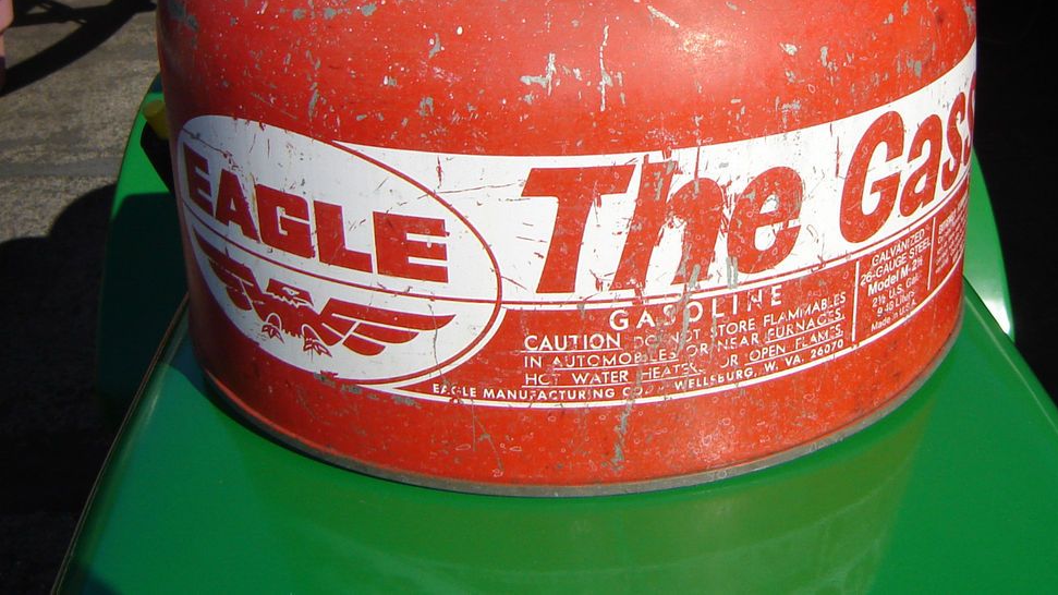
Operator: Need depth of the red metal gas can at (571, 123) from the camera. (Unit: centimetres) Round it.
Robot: 69 centimeters
